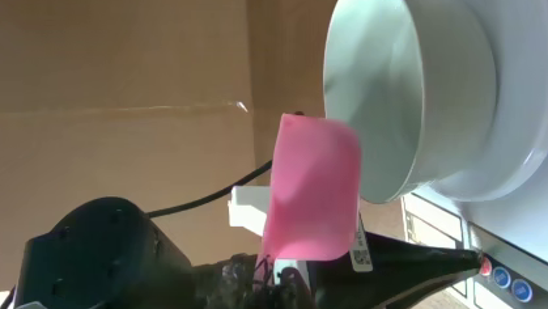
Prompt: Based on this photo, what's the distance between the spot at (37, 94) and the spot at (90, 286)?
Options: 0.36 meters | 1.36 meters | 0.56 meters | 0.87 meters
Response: 0.87 meters

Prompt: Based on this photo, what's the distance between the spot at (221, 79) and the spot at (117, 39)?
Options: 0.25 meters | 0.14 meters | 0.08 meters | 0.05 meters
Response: 0.25 meters

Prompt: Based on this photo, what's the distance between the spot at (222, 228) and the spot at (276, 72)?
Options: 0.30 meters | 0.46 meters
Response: 0.46 meters

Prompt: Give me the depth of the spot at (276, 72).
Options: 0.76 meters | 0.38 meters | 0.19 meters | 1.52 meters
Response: 0.76 meters

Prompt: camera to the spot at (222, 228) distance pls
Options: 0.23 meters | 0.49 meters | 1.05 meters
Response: 1.05 meters

